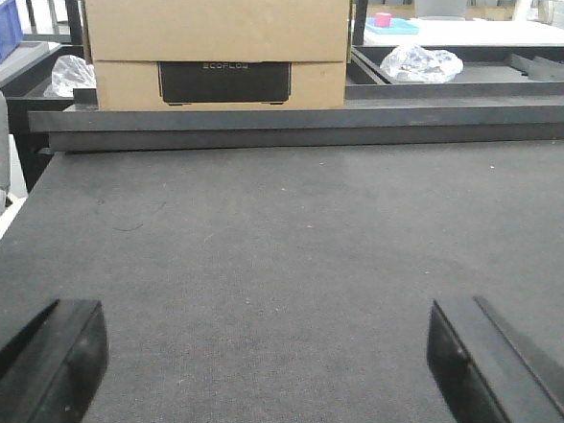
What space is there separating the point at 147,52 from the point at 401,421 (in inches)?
26.64

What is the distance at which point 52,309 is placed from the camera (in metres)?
0.103

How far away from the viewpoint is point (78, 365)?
3.62 inches

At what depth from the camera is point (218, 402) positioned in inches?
16.96

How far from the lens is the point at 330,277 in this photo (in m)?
0.587

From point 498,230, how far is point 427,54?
3.434 ft

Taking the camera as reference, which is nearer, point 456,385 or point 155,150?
point 456,385

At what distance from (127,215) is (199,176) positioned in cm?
15.3

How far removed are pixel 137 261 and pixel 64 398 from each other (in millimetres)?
533

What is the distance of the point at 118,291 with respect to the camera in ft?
1.804

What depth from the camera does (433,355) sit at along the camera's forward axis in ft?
0.337

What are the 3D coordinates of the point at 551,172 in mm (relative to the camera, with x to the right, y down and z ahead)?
(478, -71, 867)

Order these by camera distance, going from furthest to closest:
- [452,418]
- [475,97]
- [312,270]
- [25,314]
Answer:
[475,97] → [312,270] → [25,314] → [452,418]

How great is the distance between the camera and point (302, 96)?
2.901 ft

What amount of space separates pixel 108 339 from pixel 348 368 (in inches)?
9.60

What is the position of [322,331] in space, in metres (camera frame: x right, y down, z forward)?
(0.043, 0.127, 0.509)

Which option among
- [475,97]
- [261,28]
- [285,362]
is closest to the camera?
[285,362]

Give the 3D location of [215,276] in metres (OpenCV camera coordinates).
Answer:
(-0.081, 0.080, 0.578)

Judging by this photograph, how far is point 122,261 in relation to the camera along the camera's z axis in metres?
0.598

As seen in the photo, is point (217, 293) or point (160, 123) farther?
point (160, 123)

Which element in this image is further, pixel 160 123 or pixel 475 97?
pixel 475 97

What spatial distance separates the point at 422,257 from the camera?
0.632 m

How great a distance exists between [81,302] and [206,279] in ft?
1.547
